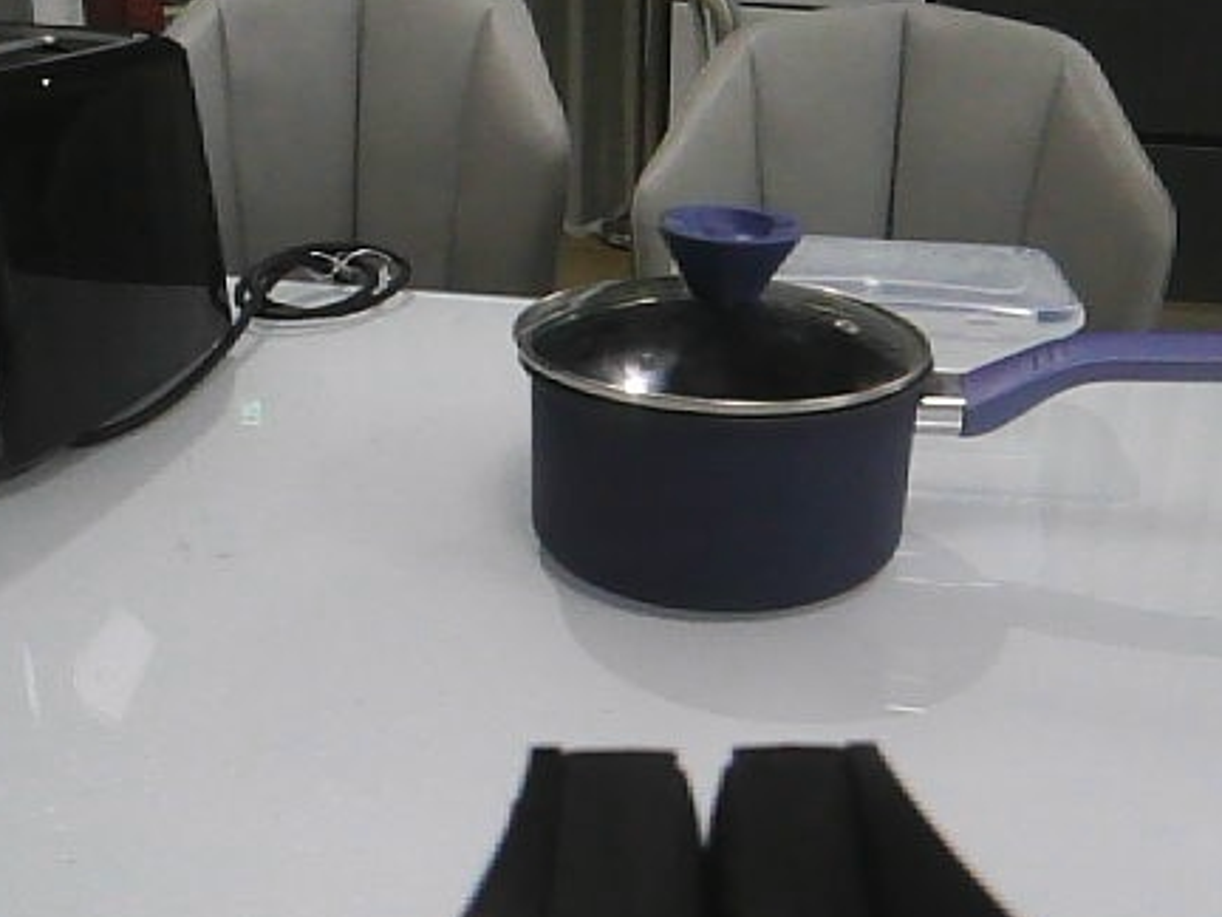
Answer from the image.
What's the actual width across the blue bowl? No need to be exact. 45 millimetres
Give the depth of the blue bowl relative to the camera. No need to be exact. 559 millimetres
